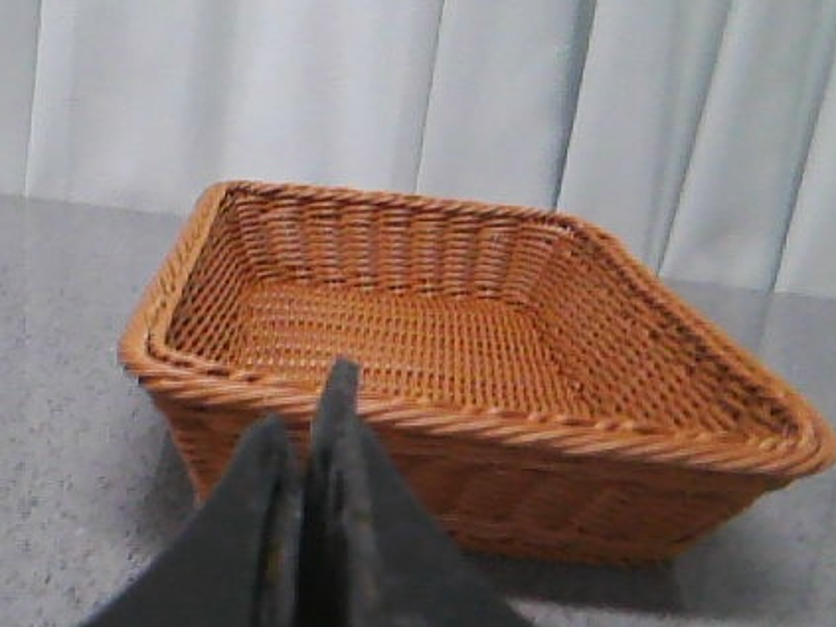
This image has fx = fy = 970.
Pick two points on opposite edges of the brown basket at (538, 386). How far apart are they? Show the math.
Physical span ≈ 24.2 cm
Opposite edges: (132, 317), (832, 434)
Apparent span = √((832 - 132)² + (434 - 317)²) = 710 px
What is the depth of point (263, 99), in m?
0.78
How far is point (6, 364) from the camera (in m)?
0.46
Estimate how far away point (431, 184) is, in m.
0.79
